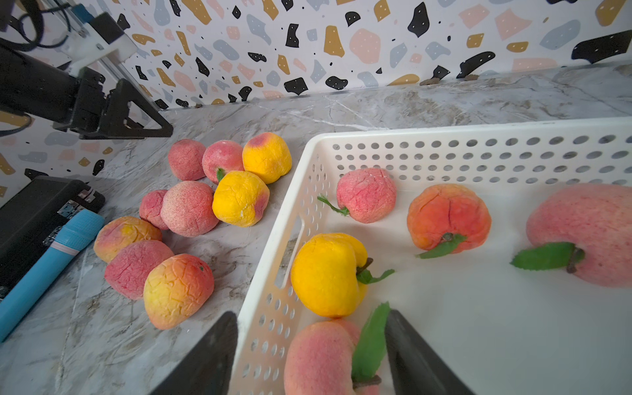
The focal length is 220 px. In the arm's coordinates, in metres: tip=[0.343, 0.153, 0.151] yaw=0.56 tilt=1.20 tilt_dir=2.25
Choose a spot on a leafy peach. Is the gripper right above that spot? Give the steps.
Leafy peach: pixel (321, 359)
Spot straight below the gripper: (344, 352)
Error right in the picture ≈ -0.015 m
Error up in the picture ≈ -0.003 m
Picture right, in the arm's axes = (cos(yaw), sin(yaw)) = (cos(0.56), sin(0.56)) = (0.847, 0.531)
Picture up, in the arm's axes = (-sin(yaw), cos(yaw)) = (-0.531, 0.847)
Move = error right * picture right + error up * picture up = -0.015 * (0.847, 0.531) + (-0.003) * (-0.531, 0.847) = (-0.011, -0.011) m
Goal = tip + move = (0.343, 0.153) + (-0.011, -0.011) = (0.332, 0.142) m
Length of the move = sqrt((-0.011)^2 + (-0.011)^2) = 0.016 m
Lined up (within 0.02 m)? 0.016 < 0.02, so yes
